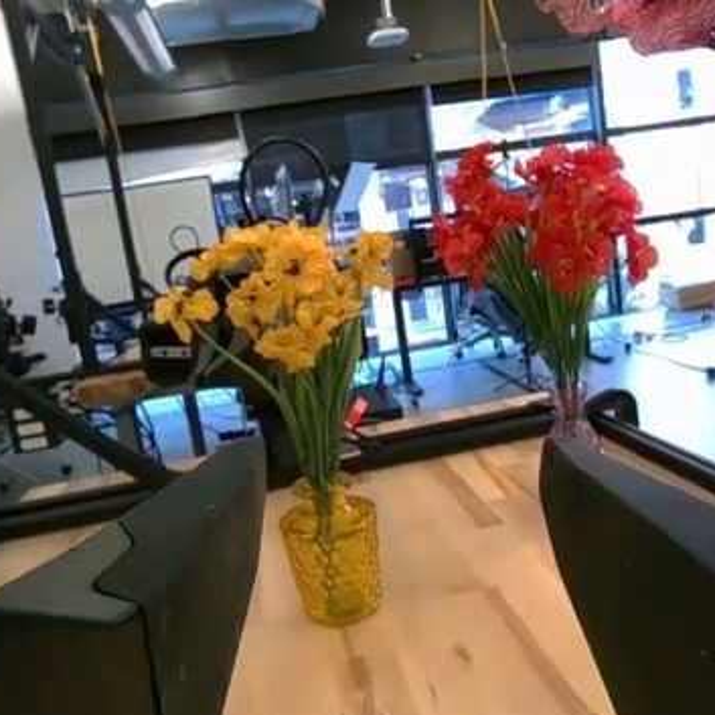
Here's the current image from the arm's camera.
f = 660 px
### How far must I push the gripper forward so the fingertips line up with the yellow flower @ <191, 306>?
I'd say 28.3 centimetres.

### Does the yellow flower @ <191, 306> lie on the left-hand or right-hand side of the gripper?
Left for the yellow flower @ <191, 306>.

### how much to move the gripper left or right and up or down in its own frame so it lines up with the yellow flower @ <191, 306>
Move 11.0 centimetres to the left and 5.4 centimetres down.

